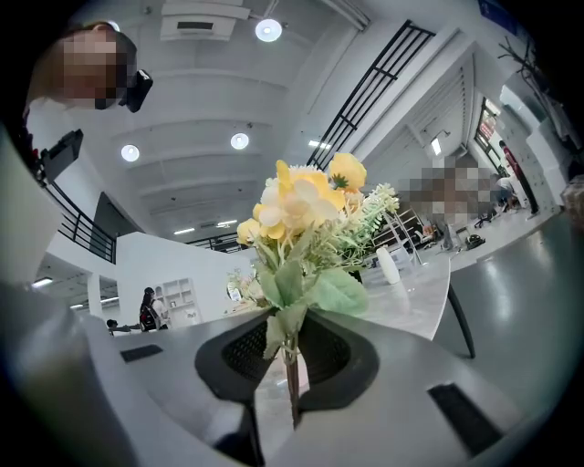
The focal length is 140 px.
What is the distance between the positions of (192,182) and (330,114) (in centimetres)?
533.5

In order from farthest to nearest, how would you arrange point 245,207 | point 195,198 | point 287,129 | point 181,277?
point 245,207
point 195,198
point 287,129
point 181,277

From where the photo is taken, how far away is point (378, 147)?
5.814ft

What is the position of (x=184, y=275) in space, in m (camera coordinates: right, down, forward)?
(-2.691, 0.969, 2.888)

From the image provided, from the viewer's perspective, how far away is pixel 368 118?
61.65 inches

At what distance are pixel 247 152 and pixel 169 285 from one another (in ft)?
15.907

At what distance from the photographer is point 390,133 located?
1518mm

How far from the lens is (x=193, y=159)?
3.747 metres

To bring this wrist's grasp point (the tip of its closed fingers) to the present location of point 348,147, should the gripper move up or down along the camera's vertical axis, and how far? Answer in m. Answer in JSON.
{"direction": "up", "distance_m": 1.585}

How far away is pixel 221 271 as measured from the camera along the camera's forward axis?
11.334 feet

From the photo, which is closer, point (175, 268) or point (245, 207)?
point (175, 268)

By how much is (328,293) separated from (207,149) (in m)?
5.445

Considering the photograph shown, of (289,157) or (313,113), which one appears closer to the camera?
(313,113)

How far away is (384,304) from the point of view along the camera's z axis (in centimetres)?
42.7

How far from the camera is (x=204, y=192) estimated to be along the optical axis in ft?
16.800

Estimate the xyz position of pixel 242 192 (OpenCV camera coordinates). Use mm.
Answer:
(-2305, -2033, 6042)

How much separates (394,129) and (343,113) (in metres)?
1.189

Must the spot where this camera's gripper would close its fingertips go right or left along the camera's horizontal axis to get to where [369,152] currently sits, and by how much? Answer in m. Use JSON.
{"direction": "right", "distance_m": 1.236}

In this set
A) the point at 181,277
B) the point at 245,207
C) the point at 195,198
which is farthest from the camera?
the point at 245,207

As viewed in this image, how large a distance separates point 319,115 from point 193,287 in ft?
18.716

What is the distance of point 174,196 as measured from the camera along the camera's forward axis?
14.741 ft

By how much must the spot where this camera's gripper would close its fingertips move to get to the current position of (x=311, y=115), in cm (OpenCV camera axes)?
(55.8, -343.3, 297.8)

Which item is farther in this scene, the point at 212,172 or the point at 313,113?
the point at 212,172

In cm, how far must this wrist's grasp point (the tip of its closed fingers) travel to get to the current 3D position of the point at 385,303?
52.4

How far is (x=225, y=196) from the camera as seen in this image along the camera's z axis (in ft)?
19.086

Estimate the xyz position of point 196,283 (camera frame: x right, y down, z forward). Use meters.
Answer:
(-2.389, 1.173, 2.961)

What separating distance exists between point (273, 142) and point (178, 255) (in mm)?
4718
